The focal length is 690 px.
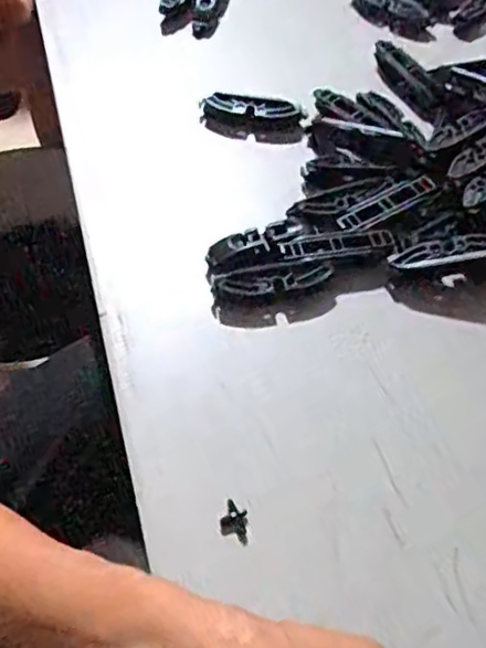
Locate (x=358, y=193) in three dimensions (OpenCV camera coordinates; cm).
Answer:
(8.0, -9.0, 48.0)

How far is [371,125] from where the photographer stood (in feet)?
1.690

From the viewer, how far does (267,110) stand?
0.531m

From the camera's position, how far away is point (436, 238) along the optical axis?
454 millimetres

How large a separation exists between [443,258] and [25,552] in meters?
0.298

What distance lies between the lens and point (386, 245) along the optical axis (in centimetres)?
45.7

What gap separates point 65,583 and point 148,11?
1.661 feet

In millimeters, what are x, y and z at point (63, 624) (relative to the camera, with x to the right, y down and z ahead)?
(-74, 123, 288)

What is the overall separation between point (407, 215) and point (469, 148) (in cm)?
7.1

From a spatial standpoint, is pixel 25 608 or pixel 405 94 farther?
pixel 405 94

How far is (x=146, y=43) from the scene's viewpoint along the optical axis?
1.969ft

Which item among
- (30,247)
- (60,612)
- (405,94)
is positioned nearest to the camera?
(60,612)

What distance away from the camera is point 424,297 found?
449 millimetres

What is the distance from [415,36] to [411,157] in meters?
0.180

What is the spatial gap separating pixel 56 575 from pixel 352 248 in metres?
0.268

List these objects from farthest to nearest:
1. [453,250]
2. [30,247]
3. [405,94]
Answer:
1. [30,247]
2. [405,94]
3. [453,250]

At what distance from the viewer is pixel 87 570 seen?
29.5cm

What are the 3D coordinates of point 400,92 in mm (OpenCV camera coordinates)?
(128, -189, 563)

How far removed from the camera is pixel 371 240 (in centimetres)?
45.8

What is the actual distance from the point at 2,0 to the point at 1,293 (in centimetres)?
34.0

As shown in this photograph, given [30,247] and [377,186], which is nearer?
[377,186]

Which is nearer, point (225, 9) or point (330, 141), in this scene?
point (330, 141)

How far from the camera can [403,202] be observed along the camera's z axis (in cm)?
47.4
